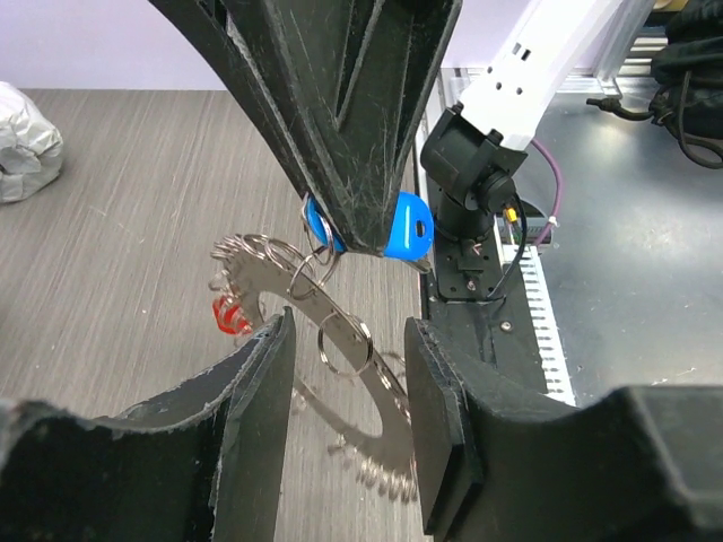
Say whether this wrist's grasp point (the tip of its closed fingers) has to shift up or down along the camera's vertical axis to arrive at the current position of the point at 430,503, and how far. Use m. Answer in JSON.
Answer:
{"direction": "down", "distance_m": 0.037}

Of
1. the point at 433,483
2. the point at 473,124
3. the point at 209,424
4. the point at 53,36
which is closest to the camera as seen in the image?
the point at 209,424

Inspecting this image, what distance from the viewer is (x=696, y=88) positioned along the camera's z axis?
56.7 centimetres

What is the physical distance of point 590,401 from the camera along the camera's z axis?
40.8 centimetres

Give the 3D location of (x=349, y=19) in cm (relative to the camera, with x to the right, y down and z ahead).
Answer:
(-0.3, -6.7, 11.7)

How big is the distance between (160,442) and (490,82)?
39.2 centimetres

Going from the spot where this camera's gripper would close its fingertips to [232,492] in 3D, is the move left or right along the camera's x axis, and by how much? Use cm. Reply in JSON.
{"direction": "left", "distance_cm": 1.8}

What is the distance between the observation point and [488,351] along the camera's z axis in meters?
0.436

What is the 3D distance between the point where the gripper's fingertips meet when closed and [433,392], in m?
0.055

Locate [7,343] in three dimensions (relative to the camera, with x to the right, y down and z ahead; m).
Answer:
(-0.357, 0.071, 0.441)

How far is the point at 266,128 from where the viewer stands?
0.123 m

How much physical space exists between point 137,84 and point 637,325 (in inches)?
29.58

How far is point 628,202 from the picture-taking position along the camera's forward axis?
0.535 meters

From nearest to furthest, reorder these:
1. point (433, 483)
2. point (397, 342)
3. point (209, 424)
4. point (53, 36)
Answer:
point (209, 424), point (433, 483), point (397, 342), point (53, 36)

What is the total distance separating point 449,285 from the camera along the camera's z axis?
1.535 feet

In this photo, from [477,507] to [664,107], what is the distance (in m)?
0.694

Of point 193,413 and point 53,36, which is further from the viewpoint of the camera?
point 53,36

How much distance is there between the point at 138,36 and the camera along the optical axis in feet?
2.037

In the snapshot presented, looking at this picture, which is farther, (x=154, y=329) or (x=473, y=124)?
(x=154, y=329)

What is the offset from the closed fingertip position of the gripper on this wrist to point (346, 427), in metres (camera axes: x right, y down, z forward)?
(-0.011, 0.120, 0.248)

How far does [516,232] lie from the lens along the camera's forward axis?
0.514 m

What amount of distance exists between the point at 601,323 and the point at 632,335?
30 millimetres

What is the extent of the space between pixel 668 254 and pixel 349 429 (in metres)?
0.402

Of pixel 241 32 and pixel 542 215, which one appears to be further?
pixel 542 215

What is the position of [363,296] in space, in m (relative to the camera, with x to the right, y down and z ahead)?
(0.001, 0.024, 0.470)

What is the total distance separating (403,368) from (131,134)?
49.0 cm

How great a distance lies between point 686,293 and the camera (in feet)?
1.534
